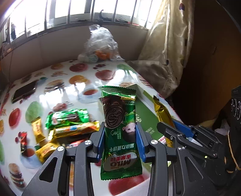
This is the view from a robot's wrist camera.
For this image, determine the depth of the table at [105, 74].
Answer:
About 0.38 meters.
For this image, determine the depth of the surface at [125, 41].
Answer:
About 0.55 meters.
For this image, determine the depth of the green Milo packet at [121, 129].
Answer:
About 0.11 meters.
